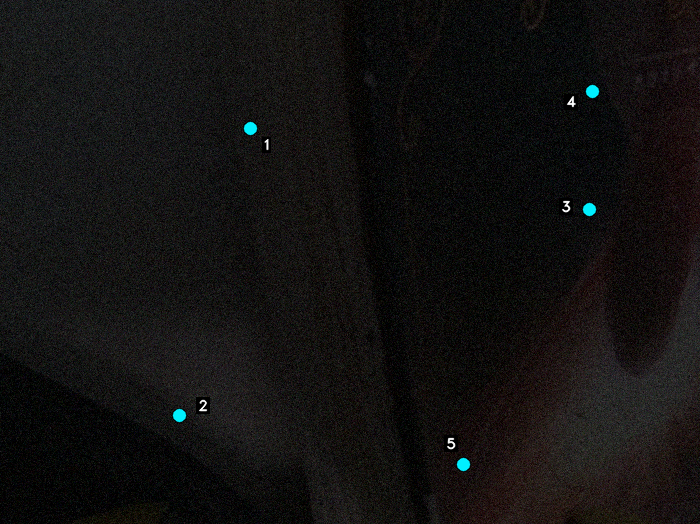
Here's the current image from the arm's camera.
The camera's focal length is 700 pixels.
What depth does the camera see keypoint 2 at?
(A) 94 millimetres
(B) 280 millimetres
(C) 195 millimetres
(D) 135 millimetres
(A)
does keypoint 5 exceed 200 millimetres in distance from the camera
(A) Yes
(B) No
(B)
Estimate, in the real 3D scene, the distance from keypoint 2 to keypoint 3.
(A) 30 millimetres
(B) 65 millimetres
(B)
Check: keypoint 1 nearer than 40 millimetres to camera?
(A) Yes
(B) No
(B)
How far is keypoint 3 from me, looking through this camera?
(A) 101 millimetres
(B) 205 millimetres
(A)
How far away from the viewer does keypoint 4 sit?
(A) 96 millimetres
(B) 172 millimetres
(A)
